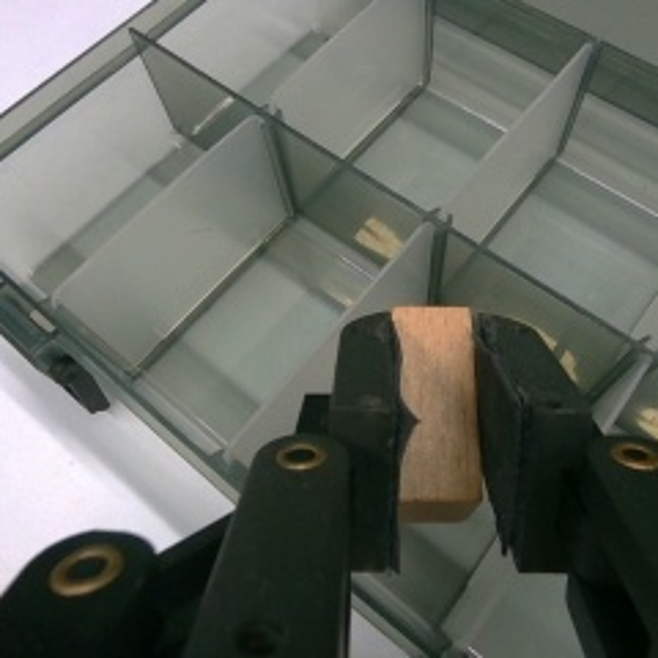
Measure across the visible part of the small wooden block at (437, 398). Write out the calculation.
Actual size: about 3.4 cm
Edge pixels: (432, 309), (444, 522)
Size in pixels = sqrt((444 - 432)^2 + (522 - 309)^2) = 213 px
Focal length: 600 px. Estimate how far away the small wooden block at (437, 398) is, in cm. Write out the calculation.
Depth = focal length * actual size / size in pixels = 600 * 3.4 / 213 = 9.6 cm
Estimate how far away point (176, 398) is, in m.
0.149
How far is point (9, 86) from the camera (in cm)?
19.7
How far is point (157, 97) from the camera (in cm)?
16.6
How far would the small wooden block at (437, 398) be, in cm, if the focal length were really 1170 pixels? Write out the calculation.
Depth = focal length * actual size / size in pixels = 1170 * 3.4 / 213 = 18.7 cm
